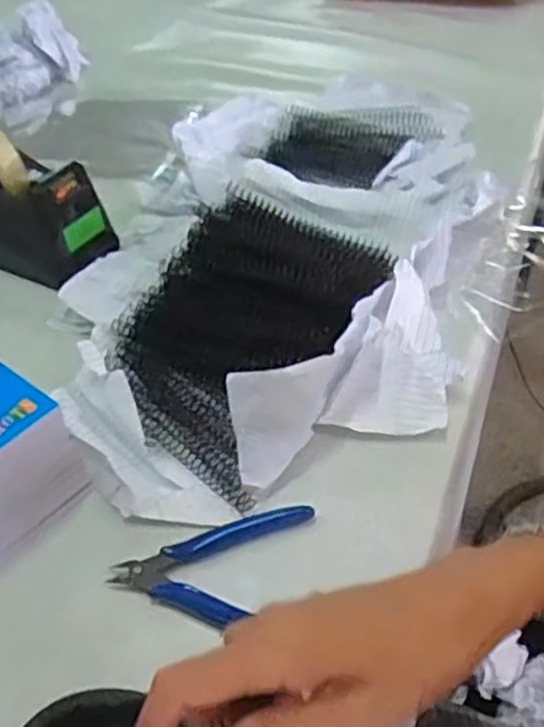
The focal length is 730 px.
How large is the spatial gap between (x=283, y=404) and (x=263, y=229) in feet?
0.637

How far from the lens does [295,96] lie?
2.857 feet

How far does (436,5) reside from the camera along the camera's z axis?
103.2cm

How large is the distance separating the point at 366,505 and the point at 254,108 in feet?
1.626

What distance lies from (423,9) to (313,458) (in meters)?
0.792

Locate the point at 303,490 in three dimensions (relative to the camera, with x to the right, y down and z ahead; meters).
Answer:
(0.020, 0.082, 0.462)

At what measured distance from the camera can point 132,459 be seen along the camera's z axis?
0.478 metres

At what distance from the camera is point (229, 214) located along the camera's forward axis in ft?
1.987

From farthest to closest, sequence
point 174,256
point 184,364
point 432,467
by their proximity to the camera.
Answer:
point 174,256 > point 184,364 > point 432,467

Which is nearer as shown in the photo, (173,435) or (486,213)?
(173,435)

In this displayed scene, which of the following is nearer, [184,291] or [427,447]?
[427,447]

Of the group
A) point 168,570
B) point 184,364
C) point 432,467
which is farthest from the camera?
point 184,364

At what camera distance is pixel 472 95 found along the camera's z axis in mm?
922

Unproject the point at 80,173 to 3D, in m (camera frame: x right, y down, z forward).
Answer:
(-0.157, -0.155, 0.618)

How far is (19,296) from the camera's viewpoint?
62.9 centimetres

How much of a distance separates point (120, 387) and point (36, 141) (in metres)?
0.459

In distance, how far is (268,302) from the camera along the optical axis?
1.724 feet

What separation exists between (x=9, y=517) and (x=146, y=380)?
15.1 cm

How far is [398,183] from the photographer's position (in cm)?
63.8

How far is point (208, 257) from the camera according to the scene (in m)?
0.568

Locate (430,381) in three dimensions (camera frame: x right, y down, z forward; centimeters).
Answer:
(10.8, 1.3, 49.7)

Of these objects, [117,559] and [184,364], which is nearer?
[117,559]

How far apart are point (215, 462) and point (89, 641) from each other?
0.138 meters
